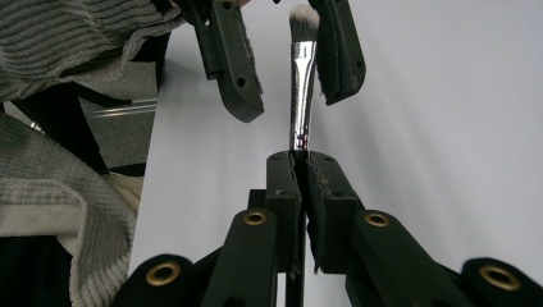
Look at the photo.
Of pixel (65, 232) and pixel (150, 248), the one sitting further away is pixel (65, 232).
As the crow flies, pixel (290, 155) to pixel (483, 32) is 36.2 cm.
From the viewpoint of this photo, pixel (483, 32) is 32.7 cm away.
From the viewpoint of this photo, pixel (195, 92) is 29.9 cm away.
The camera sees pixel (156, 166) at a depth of 24.4 cm.
